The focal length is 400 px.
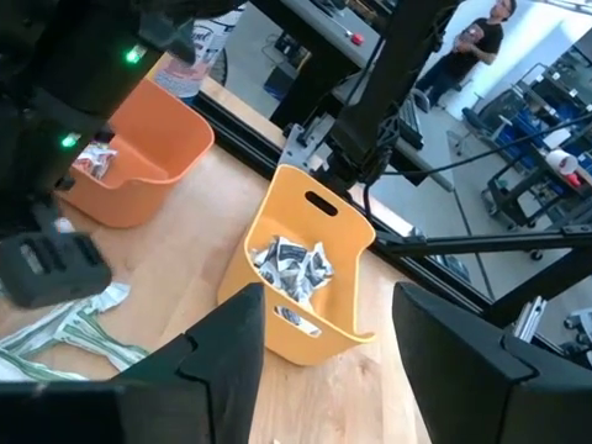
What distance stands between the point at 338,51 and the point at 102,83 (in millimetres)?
768

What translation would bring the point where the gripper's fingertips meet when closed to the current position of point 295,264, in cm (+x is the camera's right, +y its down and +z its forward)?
(-0.9, 2.7, 33.0)

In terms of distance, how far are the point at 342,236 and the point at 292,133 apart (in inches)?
9.97

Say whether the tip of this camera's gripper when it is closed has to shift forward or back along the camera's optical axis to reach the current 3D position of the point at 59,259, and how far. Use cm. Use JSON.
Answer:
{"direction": "forward", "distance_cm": 9.0}

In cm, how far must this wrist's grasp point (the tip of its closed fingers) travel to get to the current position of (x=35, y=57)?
17.5

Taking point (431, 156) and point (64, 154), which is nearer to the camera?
point (64, 154)

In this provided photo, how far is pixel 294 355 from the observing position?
0.357 metres

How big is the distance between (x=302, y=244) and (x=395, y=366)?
179 millimetres

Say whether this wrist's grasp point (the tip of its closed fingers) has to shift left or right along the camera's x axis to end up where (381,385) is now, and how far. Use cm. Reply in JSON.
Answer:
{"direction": "right", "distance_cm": 8.2}

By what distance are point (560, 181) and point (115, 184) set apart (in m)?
4.698

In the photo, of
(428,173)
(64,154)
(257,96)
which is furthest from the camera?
(257,96)

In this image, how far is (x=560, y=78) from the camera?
4202 millimetres

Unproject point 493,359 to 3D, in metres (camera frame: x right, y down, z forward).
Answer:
(0.032, 0.022, 0.064)

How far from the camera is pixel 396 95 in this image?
0.461 meters

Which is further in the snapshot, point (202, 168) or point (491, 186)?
point (491, 186)

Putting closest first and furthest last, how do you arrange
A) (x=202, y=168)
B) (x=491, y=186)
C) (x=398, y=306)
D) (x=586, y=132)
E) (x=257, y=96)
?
(x=398, y=306) → (x=202, y=168) → (x=257, y=96) → (x=586, y=132) → (x=491, y=186)

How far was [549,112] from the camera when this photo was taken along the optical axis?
4.277m

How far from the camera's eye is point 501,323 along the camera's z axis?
0.650 meters

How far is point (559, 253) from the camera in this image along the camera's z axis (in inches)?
25.56

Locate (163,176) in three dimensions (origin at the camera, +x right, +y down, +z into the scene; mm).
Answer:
(-143, -48, 428)

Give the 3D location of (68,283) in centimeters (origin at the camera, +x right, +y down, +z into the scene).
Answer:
(-11.4, 3.0, 19.6)

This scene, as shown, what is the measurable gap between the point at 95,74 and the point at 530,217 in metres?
4.764

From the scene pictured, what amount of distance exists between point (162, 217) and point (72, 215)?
0.084m

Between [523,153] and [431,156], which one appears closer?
[431,156]

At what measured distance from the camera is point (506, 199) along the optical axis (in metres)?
4.402

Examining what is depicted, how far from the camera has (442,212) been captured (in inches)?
140.76

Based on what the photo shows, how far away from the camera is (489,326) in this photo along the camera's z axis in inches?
3.06
